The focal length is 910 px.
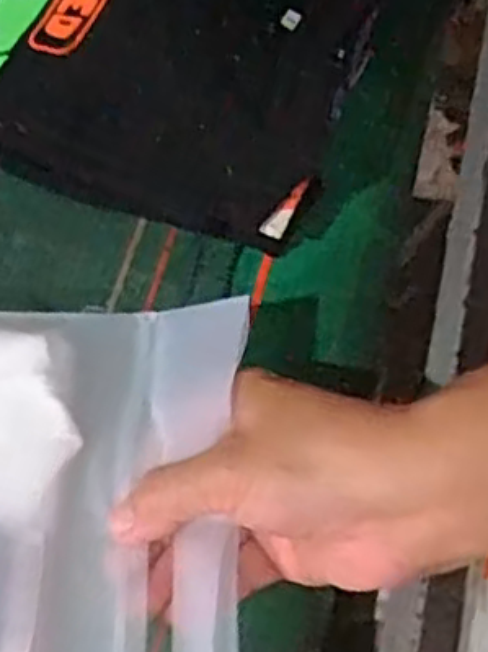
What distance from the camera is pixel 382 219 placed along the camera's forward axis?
1.436ft

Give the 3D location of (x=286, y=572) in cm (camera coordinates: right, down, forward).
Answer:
(1.3, 8.2, 32.4)

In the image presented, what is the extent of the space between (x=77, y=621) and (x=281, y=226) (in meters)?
0.18

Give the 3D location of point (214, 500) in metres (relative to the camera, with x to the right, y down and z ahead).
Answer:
(-0.011, 0.061, 0.331)

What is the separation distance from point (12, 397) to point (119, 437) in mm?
47

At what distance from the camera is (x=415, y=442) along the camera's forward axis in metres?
0.32

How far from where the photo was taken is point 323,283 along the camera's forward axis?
0.43 metres

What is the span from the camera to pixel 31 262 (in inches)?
16.86

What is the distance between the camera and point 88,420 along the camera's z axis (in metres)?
0.37

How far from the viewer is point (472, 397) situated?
1.066 feet

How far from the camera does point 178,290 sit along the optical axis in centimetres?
42.8

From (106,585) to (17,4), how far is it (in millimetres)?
269

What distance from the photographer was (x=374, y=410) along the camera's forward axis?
0.33 meters

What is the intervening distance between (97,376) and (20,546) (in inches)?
2.91

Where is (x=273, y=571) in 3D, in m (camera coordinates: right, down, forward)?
(0.009, 0.082, 0.325)

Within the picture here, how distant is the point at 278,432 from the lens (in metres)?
0.33
